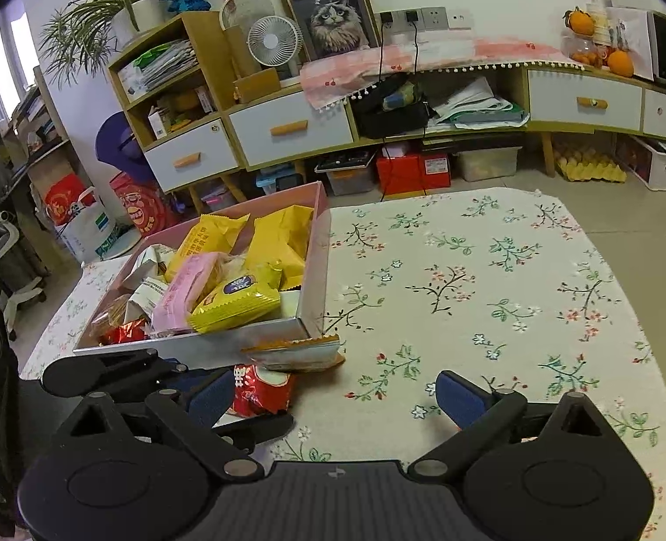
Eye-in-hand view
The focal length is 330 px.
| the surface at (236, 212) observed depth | 35.8 cm. |
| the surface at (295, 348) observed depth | 17.1 cm. |
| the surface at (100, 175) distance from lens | 142.5 cm. |
